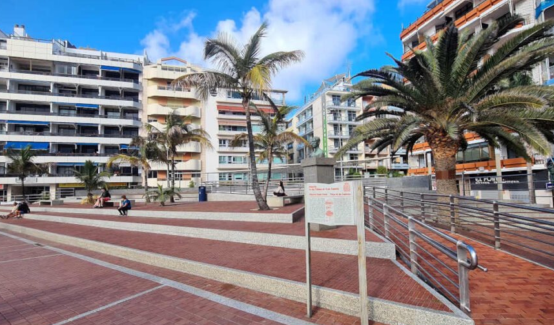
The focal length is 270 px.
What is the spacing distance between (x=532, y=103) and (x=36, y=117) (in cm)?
5052

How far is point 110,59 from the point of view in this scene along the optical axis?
144ft

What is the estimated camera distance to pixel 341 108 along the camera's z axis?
167ft

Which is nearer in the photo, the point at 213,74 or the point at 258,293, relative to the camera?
the point at 258,293

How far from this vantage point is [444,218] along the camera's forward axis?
9.74 metres

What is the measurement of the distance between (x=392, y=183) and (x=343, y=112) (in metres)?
34.1

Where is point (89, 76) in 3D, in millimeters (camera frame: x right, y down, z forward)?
(-28448, -12952, 40911)

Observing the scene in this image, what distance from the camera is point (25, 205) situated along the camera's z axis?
747 inches

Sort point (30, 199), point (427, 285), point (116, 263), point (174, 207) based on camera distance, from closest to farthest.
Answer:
point (427, 285), point (116, 263), point (174, 207), point (30, 199)

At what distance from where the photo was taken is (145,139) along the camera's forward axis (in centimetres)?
2481

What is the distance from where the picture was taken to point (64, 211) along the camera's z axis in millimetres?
18490

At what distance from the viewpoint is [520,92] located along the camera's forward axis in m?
8.48

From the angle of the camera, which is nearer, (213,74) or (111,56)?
(213,74)

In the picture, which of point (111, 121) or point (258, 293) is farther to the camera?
point (111, 121)

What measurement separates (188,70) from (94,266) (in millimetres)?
45626

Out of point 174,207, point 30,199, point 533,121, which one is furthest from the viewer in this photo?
point 30,199

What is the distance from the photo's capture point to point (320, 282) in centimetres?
439

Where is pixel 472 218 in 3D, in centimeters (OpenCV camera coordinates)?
(810, 235, 1140)

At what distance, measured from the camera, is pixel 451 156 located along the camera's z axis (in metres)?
10.2

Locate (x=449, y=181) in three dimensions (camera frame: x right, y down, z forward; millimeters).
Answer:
(6408, 735, 10238)

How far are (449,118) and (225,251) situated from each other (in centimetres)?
882

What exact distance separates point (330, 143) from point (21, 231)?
4366cm

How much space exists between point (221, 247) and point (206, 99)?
8.11 meters
